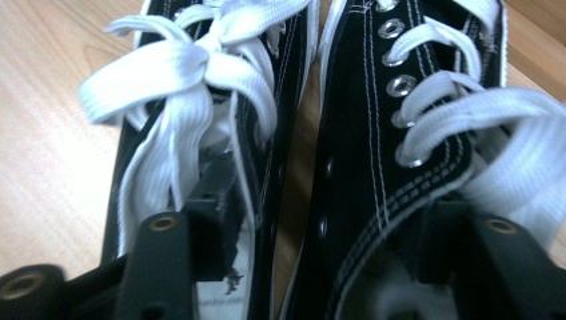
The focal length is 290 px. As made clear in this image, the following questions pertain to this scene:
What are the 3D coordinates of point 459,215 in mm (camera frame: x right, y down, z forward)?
(42, 13, 68)

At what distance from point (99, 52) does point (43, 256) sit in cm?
11.6

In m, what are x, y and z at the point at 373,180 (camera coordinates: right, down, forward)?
(0.028, 0.006, 0.088)

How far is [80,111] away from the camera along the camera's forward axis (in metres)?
0.162

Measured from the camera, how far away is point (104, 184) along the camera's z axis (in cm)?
15.3

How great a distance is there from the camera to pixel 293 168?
15.6 cm

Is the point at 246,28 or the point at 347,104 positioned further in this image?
the point at 347,104

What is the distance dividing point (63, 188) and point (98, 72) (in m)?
0.108

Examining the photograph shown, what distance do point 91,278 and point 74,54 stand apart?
160 mm

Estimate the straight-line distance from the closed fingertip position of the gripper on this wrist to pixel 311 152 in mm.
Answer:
48

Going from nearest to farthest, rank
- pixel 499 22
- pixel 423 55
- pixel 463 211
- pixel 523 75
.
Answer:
pixel 463 211
pixel 423 55
pixel 499 22
pixel 523 75

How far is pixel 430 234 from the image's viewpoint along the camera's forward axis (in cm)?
6.9

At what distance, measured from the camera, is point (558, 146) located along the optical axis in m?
0.071

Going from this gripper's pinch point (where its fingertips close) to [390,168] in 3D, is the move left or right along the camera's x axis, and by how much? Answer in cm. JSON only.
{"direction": "right", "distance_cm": 2.3}

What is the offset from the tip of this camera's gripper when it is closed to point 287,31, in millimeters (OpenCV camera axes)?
(-7, -63, 9)

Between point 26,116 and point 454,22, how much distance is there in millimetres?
220

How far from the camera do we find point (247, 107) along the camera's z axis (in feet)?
0.249

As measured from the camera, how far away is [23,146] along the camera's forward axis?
0.157 meters

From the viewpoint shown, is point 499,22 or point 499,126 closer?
point 499,126

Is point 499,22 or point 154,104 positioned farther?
point 499,22

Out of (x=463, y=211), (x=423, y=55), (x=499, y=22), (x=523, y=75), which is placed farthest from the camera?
(x=523, y=75)

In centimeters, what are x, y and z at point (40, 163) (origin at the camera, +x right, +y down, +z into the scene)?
(-13.0, 0.1, 15.5)

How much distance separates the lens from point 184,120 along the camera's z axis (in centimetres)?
7.9

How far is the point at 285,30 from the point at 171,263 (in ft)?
0.331

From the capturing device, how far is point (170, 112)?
0.253 ft

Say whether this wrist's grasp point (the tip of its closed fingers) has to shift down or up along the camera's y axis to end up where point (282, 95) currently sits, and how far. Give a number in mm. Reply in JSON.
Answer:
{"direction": "up", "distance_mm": 34}

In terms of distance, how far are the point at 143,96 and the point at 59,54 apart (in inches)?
5.56
